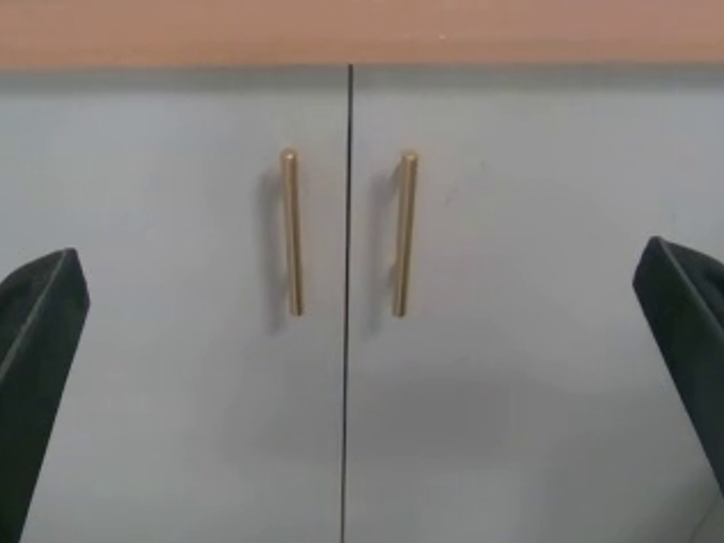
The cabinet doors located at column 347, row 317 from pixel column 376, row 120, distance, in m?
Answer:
0.181 m.
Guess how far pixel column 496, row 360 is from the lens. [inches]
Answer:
25.4 in.
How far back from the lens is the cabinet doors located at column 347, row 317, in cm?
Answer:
59.8 cm.
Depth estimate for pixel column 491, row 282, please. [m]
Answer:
0.582 m.
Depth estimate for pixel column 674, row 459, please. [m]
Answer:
0.766 m.
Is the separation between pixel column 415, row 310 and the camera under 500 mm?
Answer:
No.
